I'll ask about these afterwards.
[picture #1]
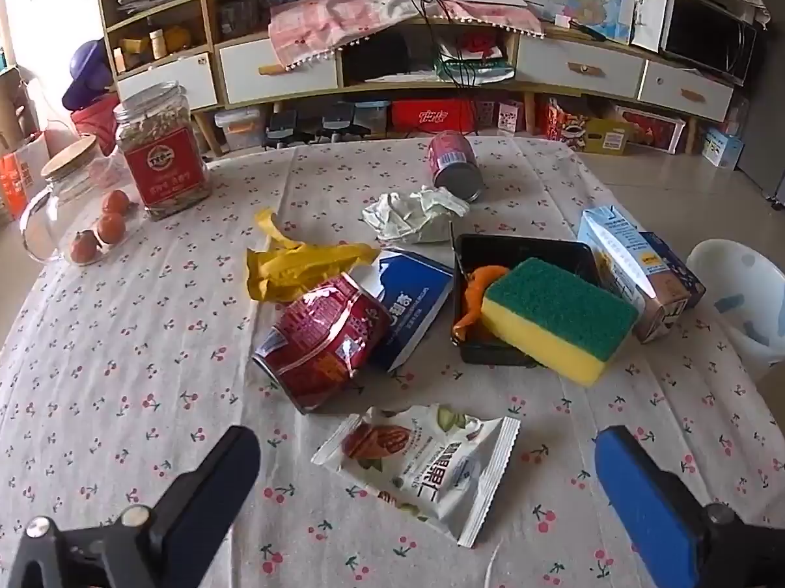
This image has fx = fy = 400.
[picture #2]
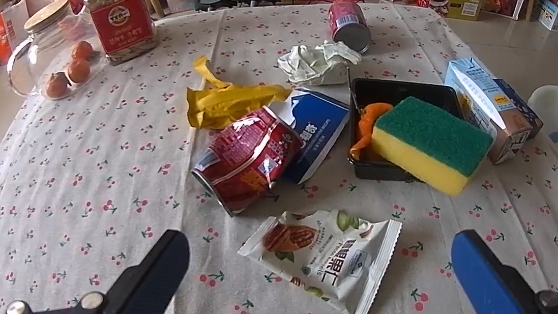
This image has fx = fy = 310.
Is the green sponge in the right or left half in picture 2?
right
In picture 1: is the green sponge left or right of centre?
right
